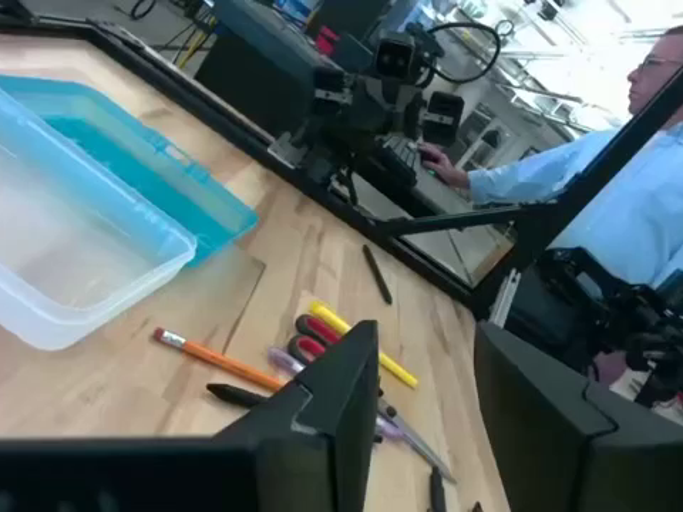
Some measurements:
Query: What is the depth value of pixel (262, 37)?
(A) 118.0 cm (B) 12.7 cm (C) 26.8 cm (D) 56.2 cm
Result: (A)
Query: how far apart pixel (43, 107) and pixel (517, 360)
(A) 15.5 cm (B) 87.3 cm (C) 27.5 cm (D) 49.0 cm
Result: (D)
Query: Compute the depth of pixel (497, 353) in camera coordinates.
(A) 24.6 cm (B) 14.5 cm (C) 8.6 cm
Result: (C)
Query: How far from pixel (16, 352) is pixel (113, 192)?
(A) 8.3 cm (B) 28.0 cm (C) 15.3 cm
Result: (C)
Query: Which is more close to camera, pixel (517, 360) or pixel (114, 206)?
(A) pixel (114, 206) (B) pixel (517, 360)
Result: (B)
